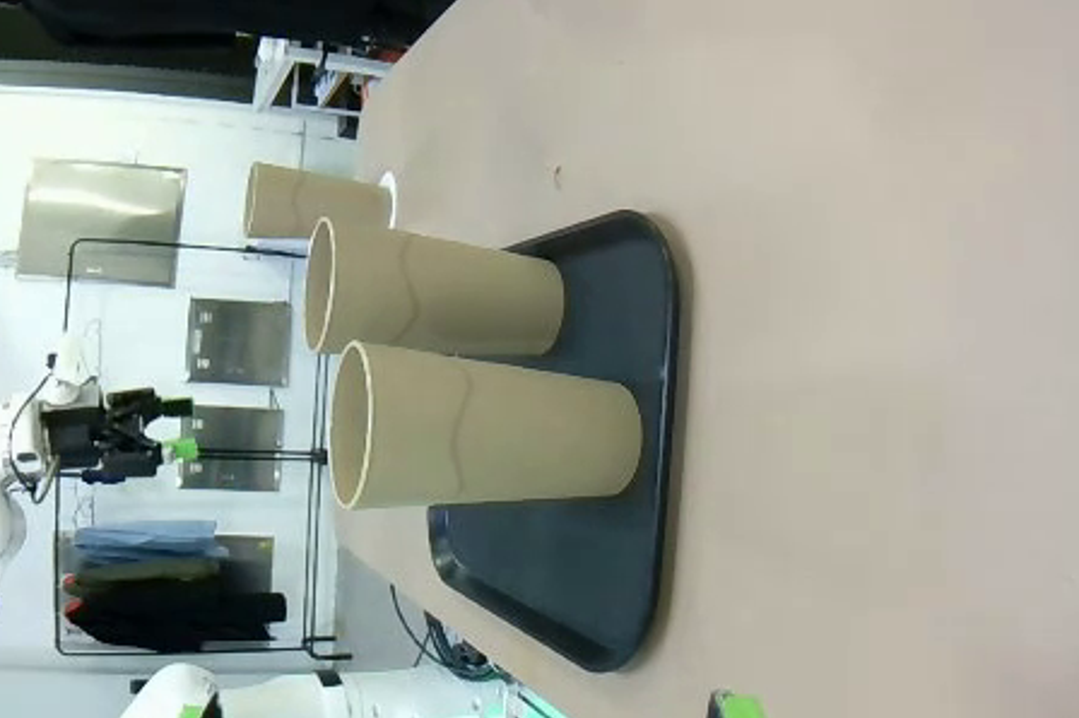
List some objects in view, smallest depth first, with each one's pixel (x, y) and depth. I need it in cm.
1. beige cup: [405, 427], 41.3 cm
2. beige cup: [379, 285], 50.2 cm
3. black tray: [581, 577], 53.0 cm
4. beige cup: [280, 201], 89.0 cm
5. dark hanging garment: [85, 581], 383.0 cm
6. blue hanging garment: [138, 540], 393.7 cm
7. dark hanging garment: [179, 615], 394.7 cm

